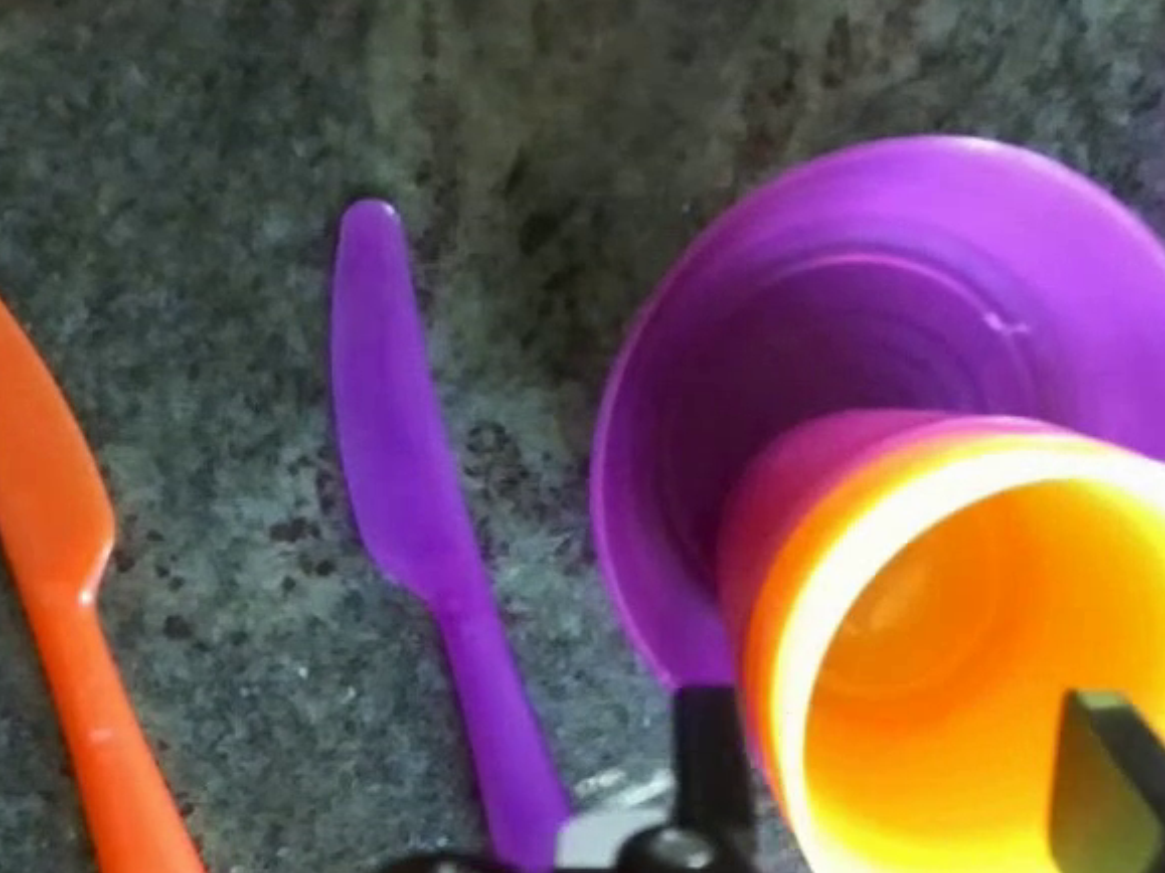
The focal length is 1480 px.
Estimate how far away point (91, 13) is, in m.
0.28
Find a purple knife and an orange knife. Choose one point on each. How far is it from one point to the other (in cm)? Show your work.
Purple knife: at (429, 501), depth ≈ 30.5 cm
Orange knife: at (55, 566), depth ≈ 29.7 cm
Gap across the image ≈ 7.5 cm
Depth gap = 30.5 - 29.7 = 0.8 cm
Distance = √(gap across the image² + depth gap²) = √(7.5² + 0.8²) = 7.5 cm
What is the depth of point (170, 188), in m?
0.29
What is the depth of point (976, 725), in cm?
28.1
